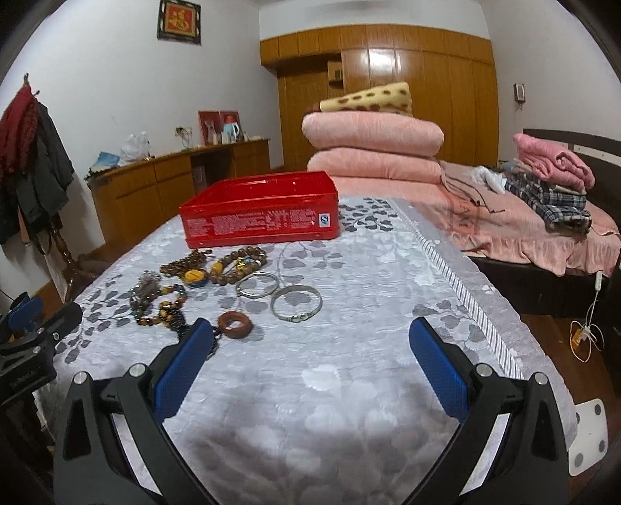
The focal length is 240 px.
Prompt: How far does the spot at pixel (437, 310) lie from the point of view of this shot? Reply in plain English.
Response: The range from the camera to the spot at pixel (437, 310) is 19.5 centimetres.

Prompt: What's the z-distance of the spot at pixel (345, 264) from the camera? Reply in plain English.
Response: In this image, the depth of the spot at pixel (345, 264) is roughly 28.0 centimetres.

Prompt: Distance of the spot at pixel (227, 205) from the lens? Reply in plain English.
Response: The range from the camera to the spot at pixel (227, 205) is 31.7 centimetres.

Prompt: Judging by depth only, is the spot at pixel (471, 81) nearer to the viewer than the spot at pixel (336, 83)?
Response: yep

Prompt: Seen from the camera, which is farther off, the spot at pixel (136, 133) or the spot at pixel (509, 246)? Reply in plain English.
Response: Checking the spot at pixel (136, 133) against the spot at pixel (509, 246), the farther from the camera turns out to be the spot at pixel (136, 133).

